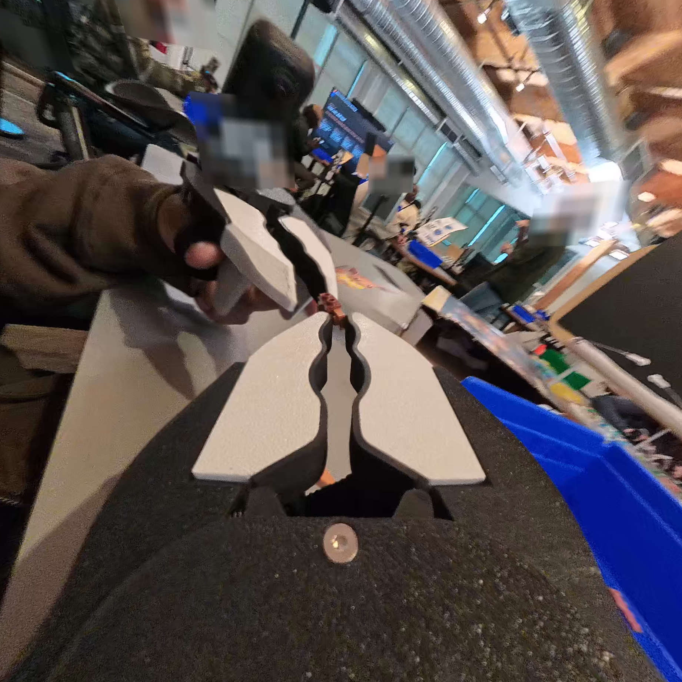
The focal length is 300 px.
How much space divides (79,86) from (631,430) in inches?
104.68

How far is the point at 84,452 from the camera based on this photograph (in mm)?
148

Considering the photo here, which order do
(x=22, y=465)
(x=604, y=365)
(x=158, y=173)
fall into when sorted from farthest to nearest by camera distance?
(x=604, y=365) → (x=158, y=173) → (x=22, y=465)

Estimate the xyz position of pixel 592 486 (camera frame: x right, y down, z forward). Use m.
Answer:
(0.298, 0.172, 0.356)

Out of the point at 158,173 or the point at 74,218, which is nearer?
the point at 74,218

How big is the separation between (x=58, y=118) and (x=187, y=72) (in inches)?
72.85

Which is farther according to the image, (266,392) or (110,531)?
(266,392)

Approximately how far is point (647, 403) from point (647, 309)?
162mm

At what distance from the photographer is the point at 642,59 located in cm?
279.9

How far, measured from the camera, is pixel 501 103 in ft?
15.818

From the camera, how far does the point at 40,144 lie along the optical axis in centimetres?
198.2

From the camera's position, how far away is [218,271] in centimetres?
18.6

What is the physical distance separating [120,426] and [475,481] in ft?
0.596

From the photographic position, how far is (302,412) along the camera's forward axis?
0.079 metres

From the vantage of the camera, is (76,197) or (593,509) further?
(593,509)

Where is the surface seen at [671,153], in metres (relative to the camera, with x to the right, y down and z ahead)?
(3.842, -2.183, 3.427)

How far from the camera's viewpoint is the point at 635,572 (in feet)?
1.012

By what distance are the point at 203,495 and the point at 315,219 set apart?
350.0cm

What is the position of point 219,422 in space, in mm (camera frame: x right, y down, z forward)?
(-31, 20, 75)

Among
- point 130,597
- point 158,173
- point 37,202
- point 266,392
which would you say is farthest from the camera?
point 158,173

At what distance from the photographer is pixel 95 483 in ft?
0.464

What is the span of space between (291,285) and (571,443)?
35.9 cm

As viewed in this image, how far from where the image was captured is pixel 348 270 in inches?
16.68
